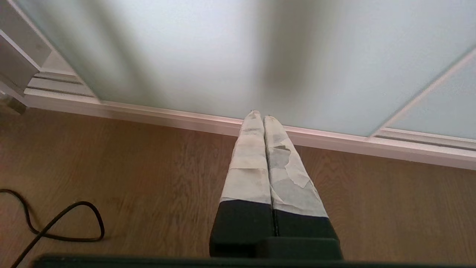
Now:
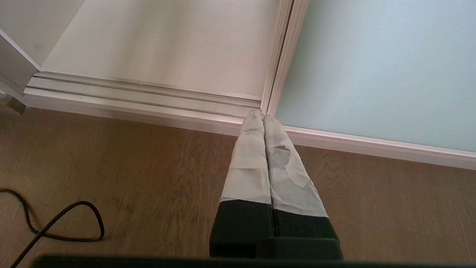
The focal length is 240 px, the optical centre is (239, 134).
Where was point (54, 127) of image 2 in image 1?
[54, 127]
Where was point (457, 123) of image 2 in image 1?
[456, 123]
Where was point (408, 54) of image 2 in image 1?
[408, 54]
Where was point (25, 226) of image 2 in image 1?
[25, 227]
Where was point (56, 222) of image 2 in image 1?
[57, 222]
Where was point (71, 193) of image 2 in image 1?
[71, 193]
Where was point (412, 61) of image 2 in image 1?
[412, 62]
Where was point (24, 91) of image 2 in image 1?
[25, 91]
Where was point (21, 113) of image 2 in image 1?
[22, 113]
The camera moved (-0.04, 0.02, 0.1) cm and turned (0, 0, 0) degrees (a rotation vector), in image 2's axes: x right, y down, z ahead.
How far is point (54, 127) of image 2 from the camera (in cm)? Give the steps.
In image 1: (54, 127)
Lens distortion: small
With the camera's turn undone = (54, 127) rotated by (0, 0, 0) degrees = (54, 127)
Shift in x = 54 - 54 = 0 px, too small to triangulate
Estimated depth ≈ 71.7 cm
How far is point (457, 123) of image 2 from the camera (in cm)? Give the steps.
In image 1: (456, 123)
Lens distortion: small
With the camera's turn undone = (456, 123) rotated by (0, 0, 0) degrees = (456, 123)
Shift in x = 456 - 457 = -1 px, too small to triangulate
Estimated depth ≈ 57.4 cm
